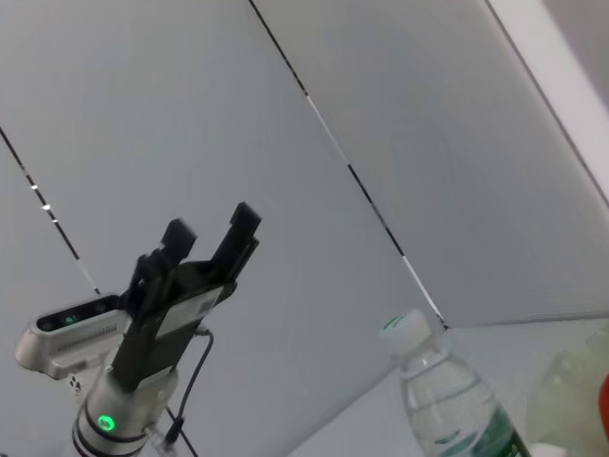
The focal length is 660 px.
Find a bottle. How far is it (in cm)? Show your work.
Location: (456, 418)
Edge pixels: (409, 418), (478, 377)
Size in the image = sqrt((478 - 409)^2 + (418 - 377)^2) = 80 px
True size ≈ 5.3 cm
Depth = focal length * true size / size in the image = 660 * 5.3 / 80 = 43.7 cm
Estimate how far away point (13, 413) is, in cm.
83.3
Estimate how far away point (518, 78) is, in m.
0.67
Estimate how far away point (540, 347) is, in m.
0.75
